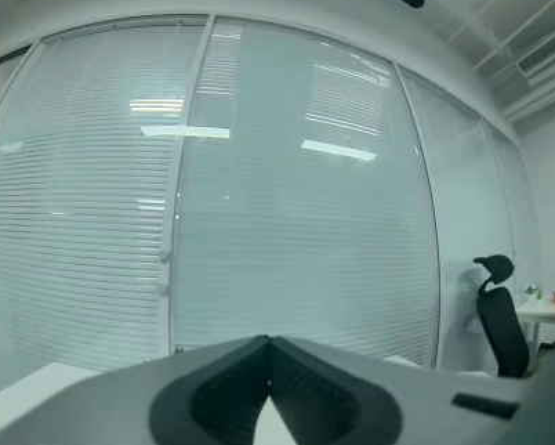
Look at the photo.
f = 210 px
Operator: Distance of the spot at pixel (356,299) from the lens?
Robot: 66.0 cm
Operator: From this vantage point, how far off is the spot at pixel (102,354)?
Robot: 43.9 cm
Operator: The spot at pixel (427,131) — depth?
Robot: 94.1 cm
